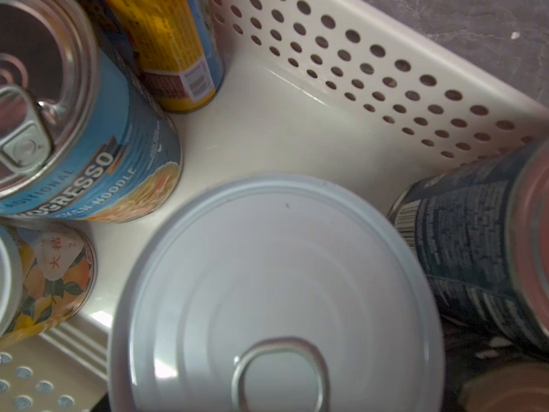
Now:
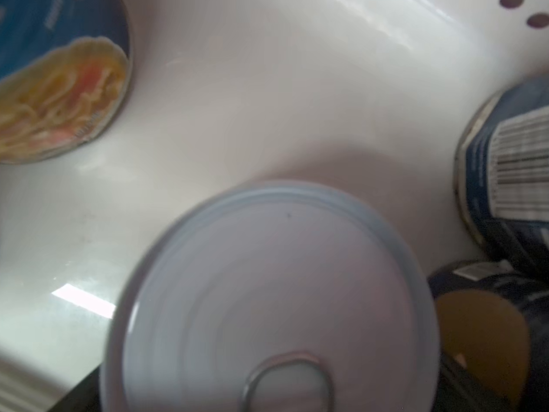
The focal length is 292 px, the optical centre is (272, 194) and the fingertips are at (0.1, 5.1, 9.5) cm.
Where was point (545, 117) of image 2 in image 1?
[414, 207]
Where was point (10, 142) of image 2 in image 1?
[119, 215]
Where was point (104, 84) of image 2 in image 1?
[166, 183]
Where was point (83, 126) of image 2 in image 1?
[153, 204]
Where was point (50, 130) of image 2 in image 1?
[138, 209]
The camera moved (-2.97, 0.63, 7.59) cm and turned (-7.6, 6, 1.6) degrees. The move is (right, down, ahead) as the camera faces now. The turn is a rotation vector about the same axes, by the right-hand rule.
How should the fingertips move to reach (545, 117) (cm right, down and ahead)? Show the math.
In image 1: (414, 207)
Lens distortion: small
Corrected for the turn = (414, 207) rotated by (7.6, -6, -1.6) degrees = (378, 165)
Parallax in x = 378 - 545 = -167 px
Pixels from centre = 378 - 272 = 106 px
Depth = (focal length * move right - pixels from centre * move ahead) / parallax = (292 * (-2.97) - 106 * 7.59) / (-167) = (-867.24 - 804.54) / (-167) = -1671.78 / (-167) = 10.0 cm
Right of the camera = (x - centre x) * depth / focal length = (545 - 272) * 10.0 / 292 = 9.3 cm
Down from the camera = (y - centre y) * depth / focal length = (117 - 194) * 10.0 / 292 = -2.6 cm
From the fingertips = (right, down, depth) - fingertips = (9.3, -2.6, 10.0) - (0.1, 5.1, 9.5) = (9.2, -7.7, 0.5) cm
Is that point where the fingertips would close? no
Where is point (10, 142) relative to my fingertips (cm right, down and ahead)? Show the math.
In image 1: (119, 215)
Lens distortion: small
Corrected for the turn = (119, 215) rotated by (7.6, -6, -1.6) degrees = (78, 181)
Parallax in x = 78 - 10 = 68 px
Pixels from centre = 78 - 272 = -194 px
Depth = (focal length * move right - pixels from centre * move ahead) / parallax = (292 * (-2.97) - (-194) * 7.59) / 68 = (-867.24 - (-1472.46)) / 68 = 605.22 / 68 = 8.9 cm
Right of the camera = (x - centre x) * depth / focal length = (10 - 272) * 8.9 / 292 = -8.0 cm
Down from the camera = (y - centre y) * depth / focal length = (142 - 194) * 8.9 / 292 = -1.6 cm
From the fingertips = (right, down, depth) - fingertips = (-8.0, -1.6, 8.9) - (0.1, 5.1, 9.5) = (-8.1, -6.7, -0.6) cm
Is that point where the fingertips would close? no
